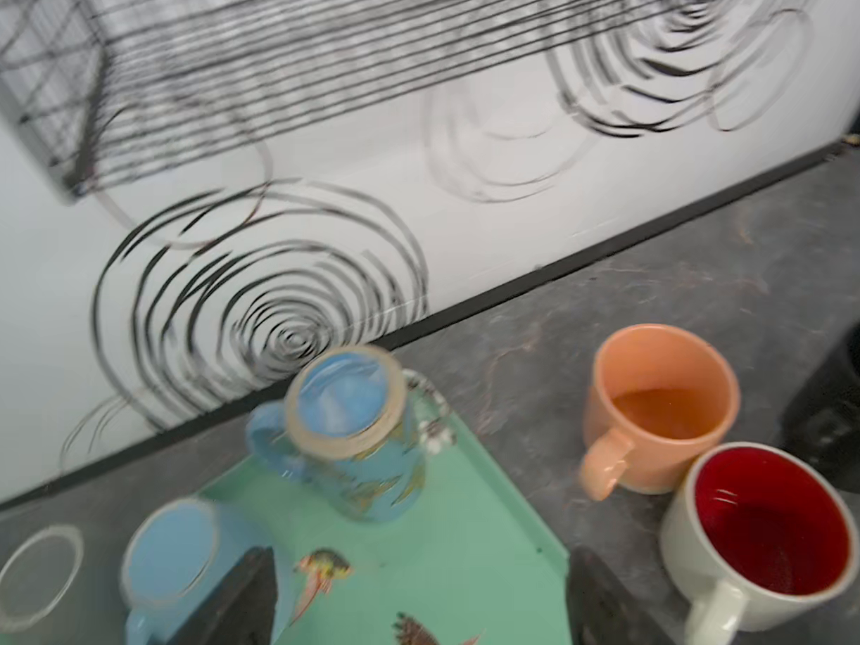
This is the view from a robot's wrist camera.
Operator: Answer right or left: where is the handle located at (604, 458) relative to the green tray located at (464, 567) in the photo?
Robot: right
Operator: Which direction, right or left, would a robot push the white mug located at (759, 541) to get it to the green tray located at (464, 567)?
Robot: left
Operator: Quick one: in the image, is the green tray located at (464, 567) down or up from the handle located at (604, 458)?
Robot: down
